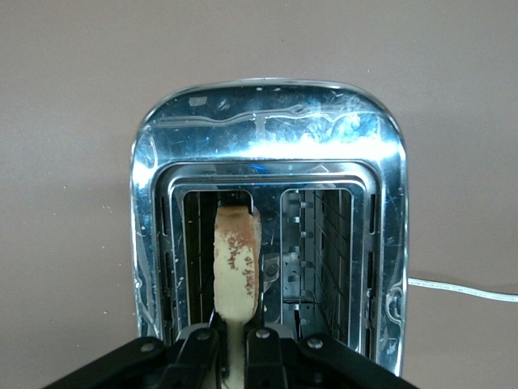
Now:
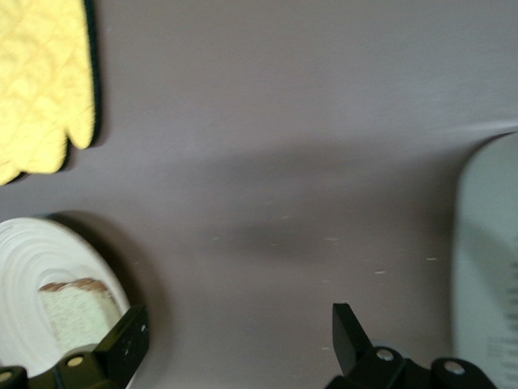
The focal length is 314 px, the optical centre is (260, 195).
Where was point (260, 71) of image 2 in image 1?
[39, 48]
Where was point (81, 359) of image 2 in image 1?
on the gripper
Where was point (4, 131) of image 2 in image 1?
out of view
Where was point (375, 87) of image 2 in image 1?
[138, 75]
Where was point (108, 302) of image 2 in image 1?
out of view
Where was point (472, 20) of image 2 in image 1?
[205, 32]
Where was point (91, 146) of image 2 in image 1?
out of view
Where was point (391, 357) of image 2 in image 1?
on the gripper
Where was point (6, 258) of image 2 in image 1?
out of view
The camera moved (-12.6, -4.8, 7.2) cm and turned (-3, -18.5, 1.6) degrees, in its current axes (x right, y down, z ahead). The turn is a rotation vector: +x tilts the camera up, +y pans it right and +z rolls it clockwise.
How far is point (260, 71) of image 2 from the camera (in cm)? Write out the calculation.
Match in image 1: (39, 48)
Lens distortion: small
Without the rotation = (39, 48) rotated by (3, 18.5, -1.6) degrees = (160, 56)
Disparity in x = 160 - 260 = -100 px
Pixels from centre = 160 - 260 = -100 px
Depth = (focal length × move right - pixels from centre × move ahead) / disparity = (314 × (-12.6) - (-100) × 7.2) / (-100) = (-3956.4 - (-720)) / (-100) = -3236.4 / (-100) = 32.4 cm
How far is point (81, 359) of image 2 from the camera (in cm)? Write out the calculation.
Match in image 1: it moves with the camera, so can't triangulate
Depth ≈ 10.5 cm
